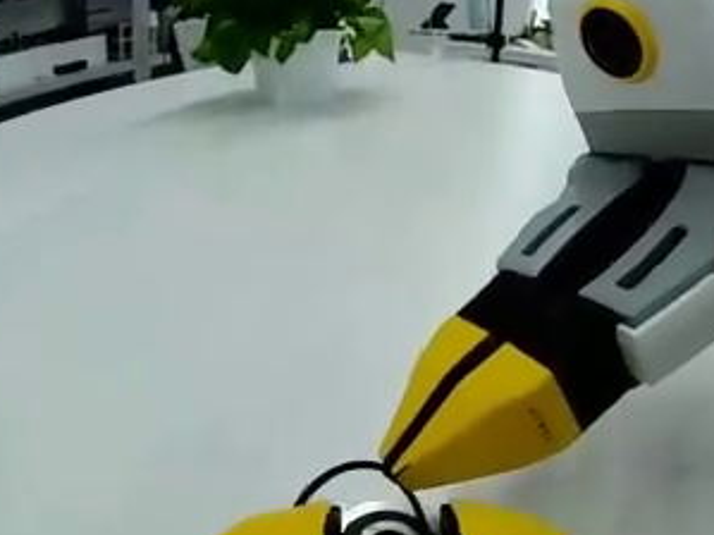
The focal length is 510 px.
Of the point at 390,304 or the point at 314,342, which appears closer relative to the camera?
the point at 314,342

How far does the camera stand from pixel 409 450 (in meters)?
0.127

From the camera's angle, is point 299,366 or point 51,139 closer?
point 299,366

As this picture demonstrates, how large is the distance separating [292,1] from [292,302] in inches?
22.59

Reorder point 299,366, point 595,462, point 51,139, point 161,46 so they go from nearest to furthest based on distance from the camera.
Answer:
point 595,462 → point 299,366 → point 51,139 → point 161,46

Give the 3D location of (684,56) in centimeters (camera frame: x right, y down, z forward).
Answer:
(8.6, -5.8, 10.6)

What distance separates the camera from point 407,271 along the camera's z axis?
0.325 metres

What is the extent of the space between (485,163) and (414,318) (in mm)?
328

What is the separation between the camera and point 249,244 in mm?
354

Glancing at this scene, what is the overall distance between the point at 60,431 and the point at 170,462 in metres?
0.059

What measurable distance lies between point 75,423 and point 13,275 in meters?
0.176

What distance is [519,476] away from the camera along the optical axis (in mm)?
182

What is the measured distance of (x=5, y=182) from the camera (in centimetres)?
48.8

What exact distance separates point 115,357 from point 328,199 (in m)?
0.240

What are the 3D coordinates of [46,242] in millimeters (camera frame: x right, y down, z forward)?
(-251, -21, 352)

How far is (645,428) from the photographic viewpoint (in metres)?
0.200

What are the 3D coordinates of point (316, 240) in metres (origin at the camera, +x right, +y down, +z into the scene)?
(-0.029, -0.020, 0.363)

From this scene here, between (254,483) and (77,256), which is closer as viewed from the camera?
(254,483)

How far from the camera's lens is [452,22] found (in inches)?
75.73

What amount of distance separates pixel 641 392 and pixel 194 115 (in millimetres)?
725

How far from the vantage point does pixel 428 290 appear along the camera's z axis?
30.7cm

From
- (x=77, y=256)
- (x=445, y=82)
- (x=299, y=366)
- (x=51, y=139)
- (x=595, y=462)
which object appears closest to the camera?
(x=595, y=462)

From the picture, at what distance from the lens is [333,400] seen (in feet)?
0.729
